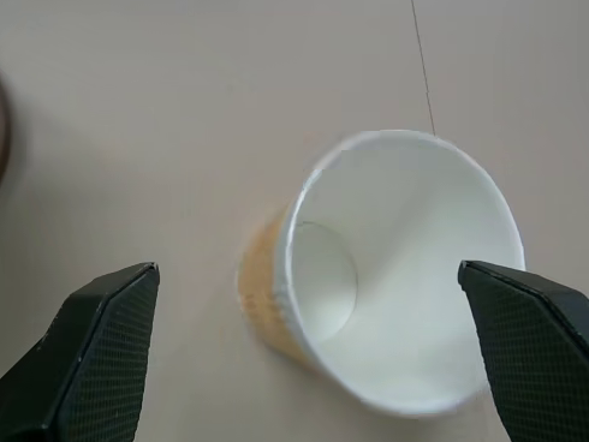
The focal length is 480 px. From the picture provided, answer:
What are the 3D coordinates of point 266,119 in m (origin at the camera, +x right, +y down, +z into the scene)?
(-0.014, -0.049, 0.227)

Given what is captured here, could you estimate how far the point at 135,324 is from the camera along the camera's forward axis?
0.083 meters

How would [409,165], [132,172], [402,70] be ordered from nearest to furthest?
[409,165] → [132,172] → [402,70]

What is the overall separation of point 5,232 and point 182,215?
69 mm

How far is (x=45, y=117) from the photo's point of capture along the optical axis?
0.186 meters

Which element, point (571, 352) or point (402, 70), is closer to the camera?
point (571, 352)

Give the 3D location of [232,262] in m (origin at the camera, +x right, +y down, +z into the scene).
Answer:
(-0.028, 0.018, 0.208)

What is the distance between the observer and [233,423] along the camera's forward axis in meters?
0.191

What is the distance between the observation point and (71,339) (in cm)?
6.4

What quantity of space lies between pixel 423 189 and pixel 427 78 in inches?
5.22

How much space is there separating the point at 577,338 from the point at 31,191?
18.3 cm

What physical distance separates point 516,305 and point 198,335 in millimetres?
140

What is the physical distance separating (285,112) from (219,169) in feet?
0.153

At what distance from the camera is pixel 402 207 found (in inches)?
7.09

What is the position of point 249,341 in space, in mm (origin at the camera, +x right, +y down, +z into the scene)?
(-20, 53, 204)

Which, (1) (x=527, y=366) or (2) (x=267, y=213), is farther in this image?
(2) (x=267, y=213)

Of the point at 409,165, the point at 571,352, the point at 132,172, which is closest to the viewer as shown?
the point at 571,352

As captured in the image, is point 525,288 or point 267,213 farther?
point 267,213

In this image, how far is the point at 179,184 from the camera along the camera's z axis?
204mm

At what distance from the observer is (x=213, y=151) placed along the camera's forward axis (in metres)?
0.213

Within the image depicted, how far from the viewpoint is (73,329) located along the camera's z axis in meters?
0.066

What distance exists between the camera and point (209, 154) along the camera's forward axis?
212 mm
